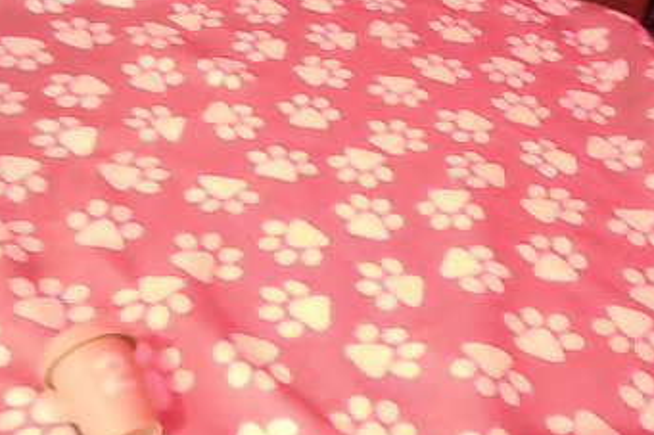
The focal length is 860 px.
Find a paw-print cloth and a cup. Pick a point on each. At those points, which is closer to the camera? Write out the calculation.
Paw-print cloth: pixel (426, 238), depth ≈ 41.3 cm
Cup: pixel (91, 368), depth ≈ 29.9 cm
Comparison: 29.9 < 41.3
Answer: cup
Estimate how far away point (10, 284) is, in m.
0.356
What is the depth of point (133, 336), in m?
0.317
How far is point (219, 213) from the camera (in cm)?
40.6
